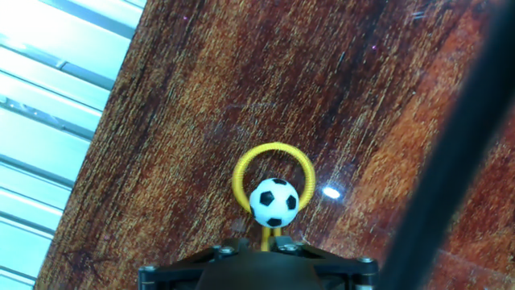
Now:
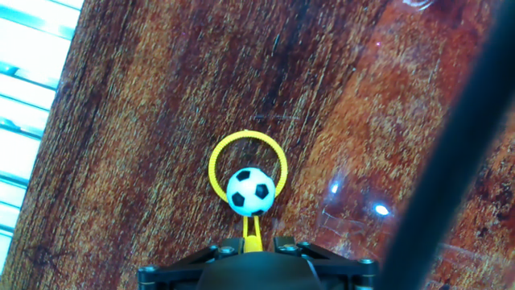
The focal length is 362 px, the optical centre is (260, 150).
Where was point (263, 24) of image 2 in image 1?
[330, 41]
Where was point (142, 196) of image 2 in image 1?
[193, 205]
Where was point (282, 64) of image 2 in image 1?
[344, 82]
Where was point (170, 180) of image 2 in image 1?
[223, 190]
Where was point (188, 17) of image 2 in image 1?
[255, 27]
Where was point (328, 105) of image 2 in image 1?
[386, 127]
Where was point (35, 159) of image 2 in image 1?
[84, 160]
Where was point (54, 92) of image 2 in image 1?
[108, 92]
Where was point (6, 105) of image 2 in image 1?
[54, 101]
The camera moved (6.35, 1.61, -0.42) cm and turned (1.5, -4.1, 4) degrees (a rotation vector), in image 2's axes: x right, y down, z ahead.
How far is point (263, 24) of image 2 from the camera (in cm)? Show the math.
Match in image 1: (330, 41)
Lens distortion: small
Without the rotation = (330, 41) rotated by (-1.5, 4.1, -4) degrees = (349, 44)
Parallax in x = 349 - 263 = 86 px
Pixels from centre = 349 - 260 = 89 px
Depth = (focal length * move right - pixels from centre * move ahead) / parallax = (362 * 6.35 - 89 * (-0.42)) / 86 = (2298.7 - (-37.38)) / 86 = 2336.08 / 86 = 27.2 cm
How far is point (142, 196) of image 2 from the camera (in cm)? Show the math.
Match in image 1: (193, 205)
Lens distortion: small
Without the rotation = (193, 205) rotated by (-1.5, 4.1, -4) degrees = (224, 218)
Parallax in x = 224 - 142 = 82 px
Pixels from centre = 224 - 260 = -36 px
Depth = (focal length * move right - pixels from centre * move ahead) / parallax = (362 * 6.35 - (-36) * (-0.42)) / 82 = (2298.7 - 15.12) / 82 = 2283.58 / 82 = 27.8 cm
